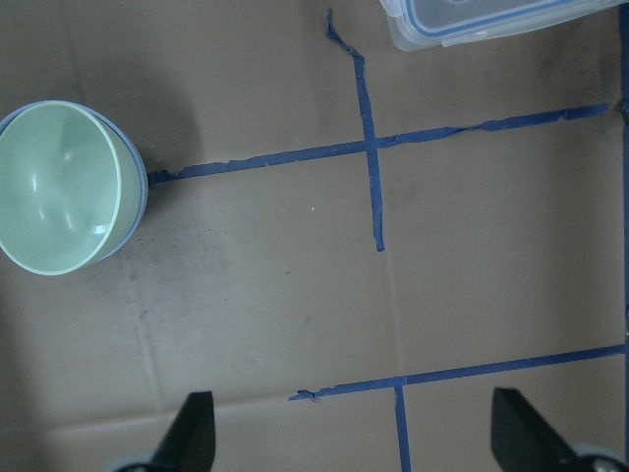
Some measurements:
Would you say pixel <134, 425> sits under 20 centimetres away from the camera? Return a boolean.
False

Now determine: pixel <247, 429> or pixel <2, 165>, which is farther from the camera?
Pixel <247, 429>

camera to pixel <594, 148> distance pls
Report lengths in cm.
42.1 centimetres

What's the length of the vector from pixel <2, 165> to pixel <247, 429>? Report lengths in cm.
33.7 centimetres

What's the range from the camera to pixel <437, 394>? Report lengths in cm.
46.6 centimetres

